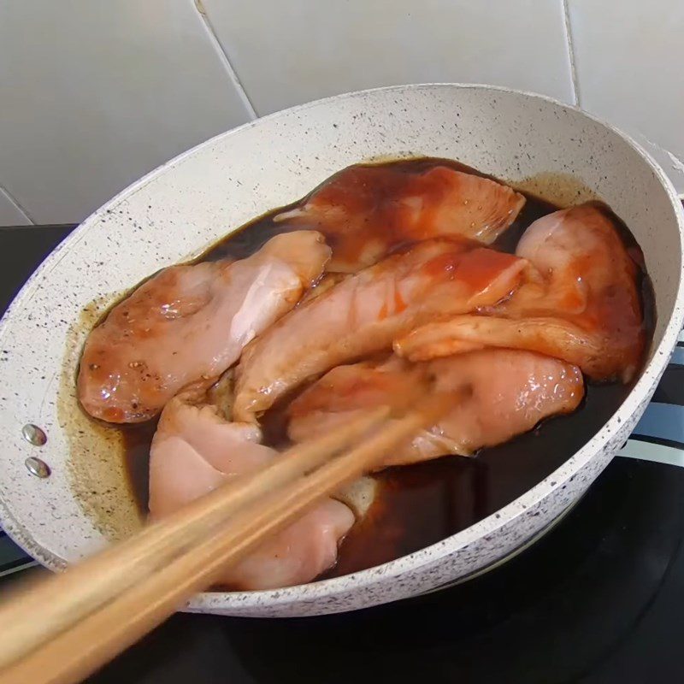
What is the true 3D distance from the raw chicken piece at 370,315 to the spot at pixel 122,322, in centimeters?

~10.9 cm

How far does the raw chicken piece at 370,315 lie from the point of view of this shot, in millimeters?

Maybe 447 mm.

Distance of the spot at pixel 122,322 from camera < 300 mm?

Nope.

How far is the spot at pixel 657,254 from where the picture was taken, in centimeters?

It's roughly 41.5 cm from the lens.

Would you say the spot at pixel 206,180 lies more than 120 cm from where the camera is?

Nope.

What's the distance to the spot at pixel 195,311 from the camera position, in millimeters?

About 486 mm.

